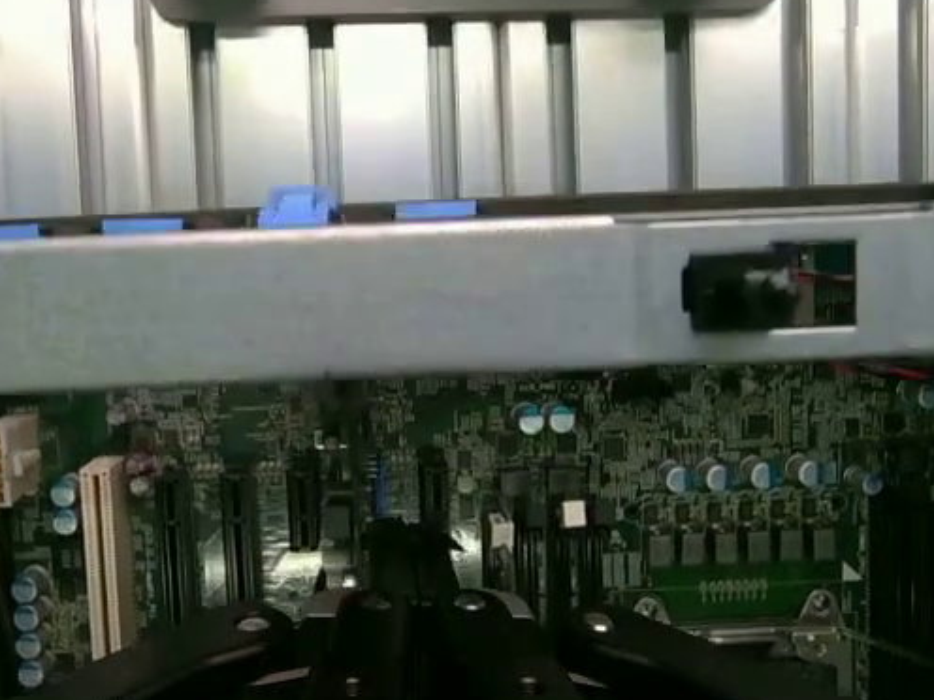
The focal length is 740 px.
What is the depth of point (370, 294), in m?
0.081
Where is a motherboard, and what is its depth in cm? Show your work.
Pixel: (722, 484)
Opposite edges: (13, 542), (879, 486)
Apparent size = √((879 − 13)² + (542 − 486)²) = 868 px
Physical size ≈ 27.3 cm
Distance = focal length × physical size / apparent size = 740 × 27.3 / 868 = 23.3 cm
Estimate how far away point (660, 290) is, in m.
0.082
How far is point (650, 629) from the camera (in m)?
0.100
